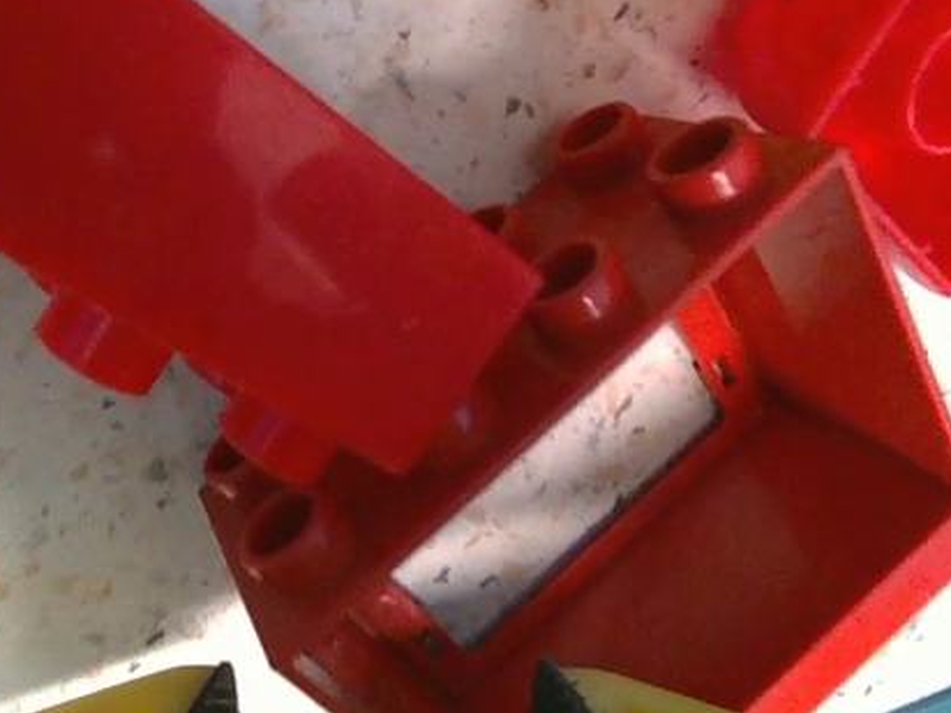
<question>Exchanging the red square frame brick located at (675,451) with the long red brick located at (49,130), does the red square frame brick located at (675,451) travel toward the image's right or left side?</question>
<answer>Left.</answer>
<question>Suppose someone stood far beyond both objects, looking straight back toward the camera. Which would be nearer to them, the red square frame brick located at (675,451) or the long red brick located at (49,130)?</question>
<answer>The red square frame brick.</answer>
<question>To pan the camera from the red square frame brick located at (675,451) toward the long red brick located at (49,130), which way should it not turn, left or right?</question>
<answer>Right.</answer>
